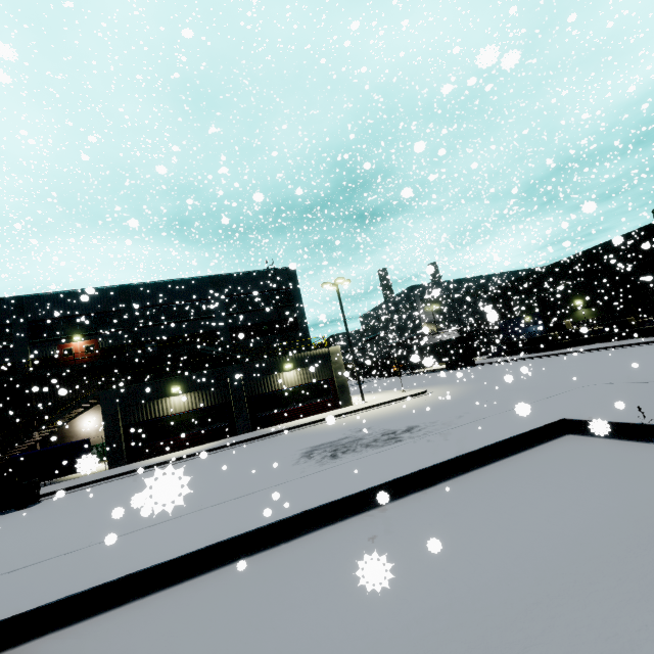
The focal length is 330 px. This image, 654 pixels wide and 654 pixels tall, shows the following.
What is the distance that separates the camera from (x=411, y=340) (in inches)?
2382

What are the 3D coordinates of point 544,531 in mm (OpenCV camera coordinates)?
(3554, 3353, 5352)

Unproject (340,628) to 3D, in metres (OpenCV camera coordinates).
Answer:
(0.18, 3.95, 4.28)

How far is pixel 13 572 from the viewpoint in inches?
291

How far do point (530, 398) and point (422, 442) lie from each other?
767 cm

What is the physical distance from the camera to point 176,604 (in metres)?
5.62

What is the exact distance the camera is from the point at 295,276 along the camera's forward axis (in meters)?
35.4

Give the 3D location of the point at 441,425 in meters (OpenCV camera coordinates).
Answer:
(4.73, 4.06, 13.45)

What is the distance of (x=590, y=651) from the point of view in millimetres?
3055

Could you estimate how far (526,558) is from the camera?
4840mm

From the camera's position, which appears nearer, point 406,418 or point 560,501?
point 560,501

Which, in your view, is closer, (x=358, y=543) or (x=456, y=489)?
(x=358, y=543)

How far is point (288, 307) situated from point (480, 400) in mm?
22098

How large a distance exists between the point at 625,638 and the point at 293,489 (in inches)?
271

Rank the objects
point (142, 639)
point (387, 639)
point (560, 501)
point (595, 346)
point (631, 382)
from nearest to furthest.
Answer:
point (387, 639), point (142, 639), point (560, 501), point (631, 382), point (595, 346)

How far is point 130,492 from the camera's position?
14094 millimetres

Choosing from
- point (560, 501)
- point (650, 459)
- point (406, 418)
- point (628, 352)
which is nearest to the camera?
point (560, 501)

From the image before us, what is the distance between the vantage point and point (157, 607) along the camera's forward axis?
223 inches

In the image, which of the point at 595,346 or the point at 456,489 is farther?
the point at 595,346

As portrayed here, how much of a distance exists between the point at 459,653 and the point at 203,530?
575 cm

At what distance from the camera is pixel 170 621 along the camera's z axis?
521 cm

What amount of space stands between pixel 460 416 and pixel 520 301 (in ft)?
145

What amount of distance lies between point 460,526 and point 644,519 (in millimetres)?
2755
